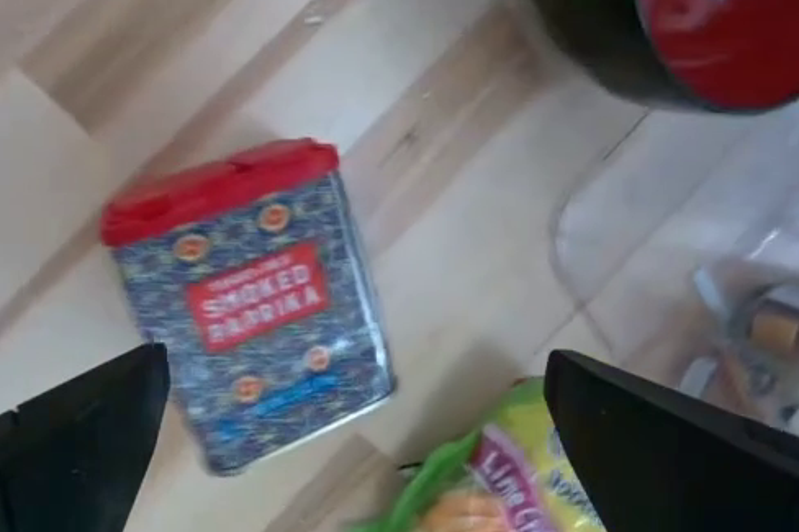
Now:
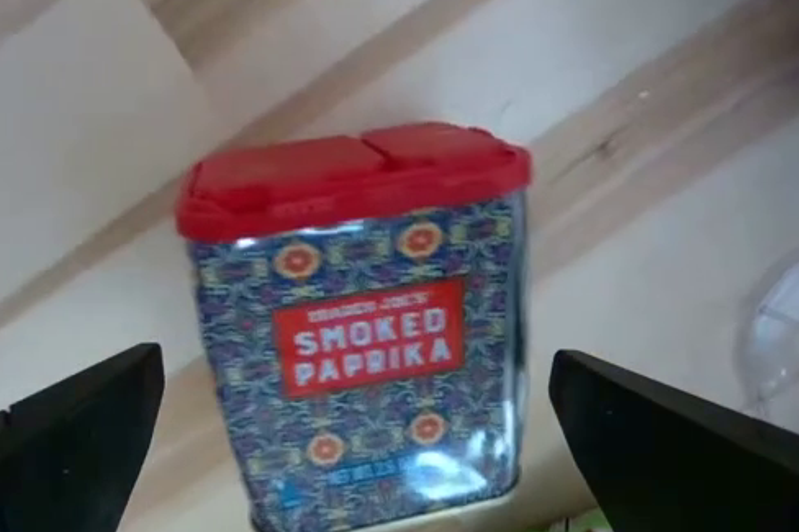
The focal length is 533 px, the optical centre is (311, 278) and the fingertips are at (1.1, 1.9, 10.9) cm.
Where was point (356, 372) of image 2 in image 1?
[255, 324]
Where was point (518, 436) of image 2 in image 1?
[387, 349]
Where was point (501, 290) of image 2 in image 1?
[341, 243]
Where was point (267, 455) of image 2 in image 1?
[205, 402]
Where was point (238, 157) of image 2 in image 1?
[136, 190]
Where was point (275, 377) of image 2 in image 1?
[196, 339]
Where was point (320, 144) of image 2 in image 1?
[196, 171]
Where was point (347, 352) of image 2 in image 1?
[245, 309]
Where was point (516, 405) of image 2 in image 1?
[378, 326]
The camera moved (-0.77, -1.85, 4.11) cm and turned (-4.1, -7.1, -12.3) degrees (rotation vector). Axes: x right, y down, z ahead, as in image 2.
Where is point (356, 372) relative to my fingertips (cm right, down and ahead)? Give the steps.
Same point in image 1: (255, 324)
Lens distortion: small
With the camera's turn undone = (255, 324) rotated by (4.1, 7.1, 12.3) degrees = (316, 280)
Disparity in y = 280 - 372 = -92 px
Pixels from centre = 280 - 278 = 2 px
Depth = (focal length * move down - pixels from centre * move ahead) / disparity = (533 * (-1.85) - 2 * 4.11) / (-92) = (-986.05 - 8.22) / (-92) = -994.27 / (-92) = 10.8 cm
Right of the camera = (x - centre x) * depth / focal length = (356 - 311) * 10.8 / 533 = 0.9 cm
Down from the camera = (y - centre y) * depth / focal length = (372 - 278) * 10.8 / 533 = 1.9 cm
From the fingertips = (right, down, depth) - fingertips = (0.9, 1.9, 10.8) - (1.1, 1.9, 10.9) = (-0.2, 0.0, -0.1) cm
If I closed now, would that point be between the fingertips? yes
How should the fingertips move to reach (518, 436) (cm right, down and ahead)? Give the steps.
Same point in image 1: (387, 349)
Lens distortion: small
With the camera's turn undone = (387, 349) rotated by (4.1, 7.1, 12.3) degrees = (441, 334)
Disparity in y = 334 - 436 = -102 px
Pixels from centre = 334 - 278 = 56 px
Depth = (focal length * move down - pixels from centre * move ahead) / disparity = (533 * (-1.85) - 56 * 4.11) / (-102) = (-986.05 - 230.16) / (-102) = -1216.21 / (-102) = 11.9 cm
Right of the camera = (x - centre x) * depth / focal length = (518 - 311) * 11.9 / 533 = 4.6 cm
Down from the camera = (y - centre y) * depth / focal length = (436 - 278) * 11.9 / 533 = 3.5 cm
From the fingertips = (right, down, depth) - fingertips = (4.6, 3.5, 11.9) - (1.1, 1.9, 10.9) = (3.5, 1.6, 1.0) cm
If I closed now, would that point be between the fingertips? no
